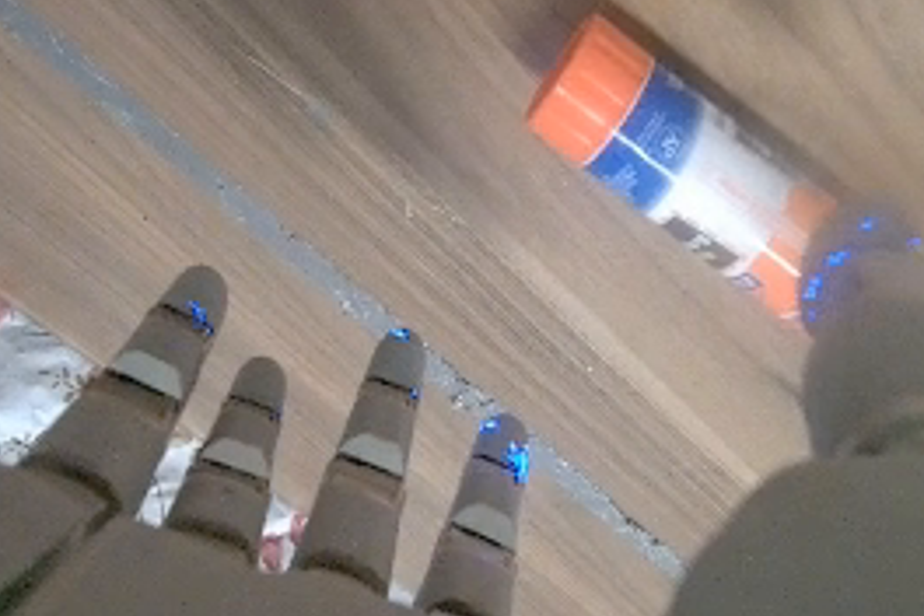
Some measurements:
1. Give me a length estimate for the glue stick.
~6.7 centimetres
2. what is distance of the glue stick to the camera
~16.7 centimetres
